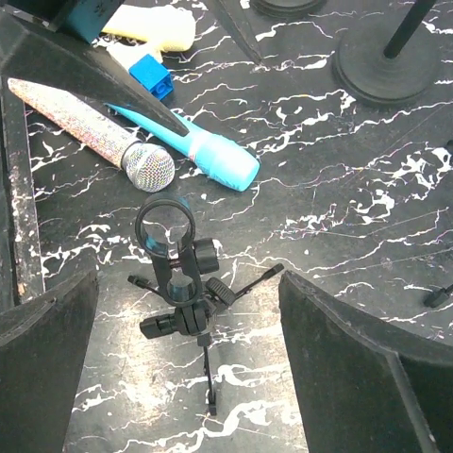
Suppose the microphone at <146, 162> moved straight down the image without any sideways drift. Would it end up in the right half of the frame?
No
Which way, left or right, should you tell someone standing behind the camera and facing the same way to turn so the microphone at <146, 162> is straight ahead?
Left
